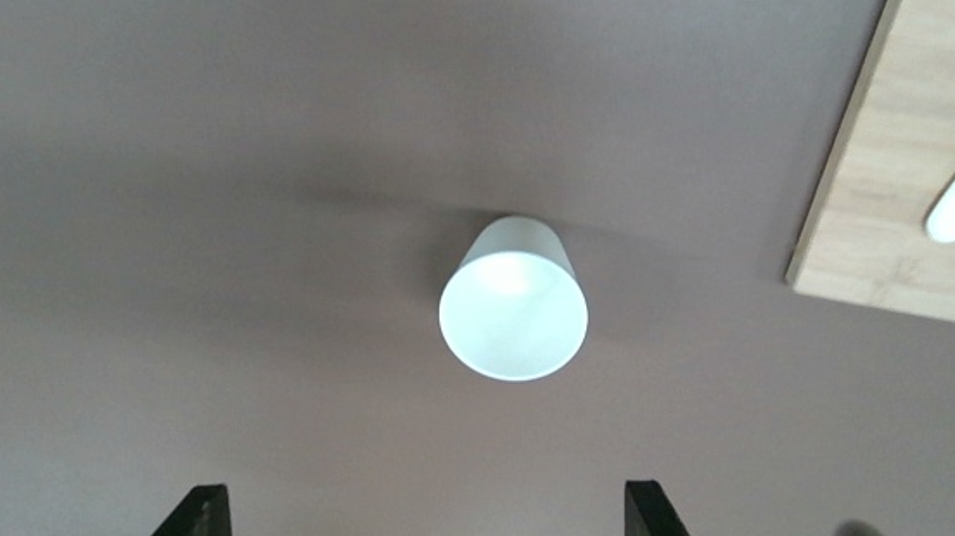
The wooden cutting board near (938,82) sits 34.5 centimeters from the gripper's fingertips.
The white cup lies ahead of the gripper tips, along the gripper axis, by 21.2 centimeters.
To center on the white cup, the arm must translate right.
